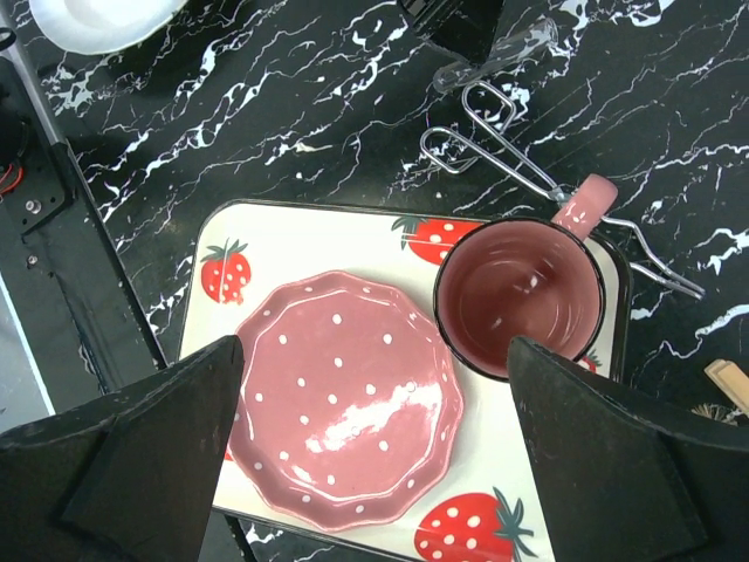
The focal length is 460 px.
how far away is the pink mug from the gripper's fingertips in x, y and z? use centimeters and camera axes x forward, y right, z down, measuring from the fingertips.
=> (19.5, 10.9, -2.7)
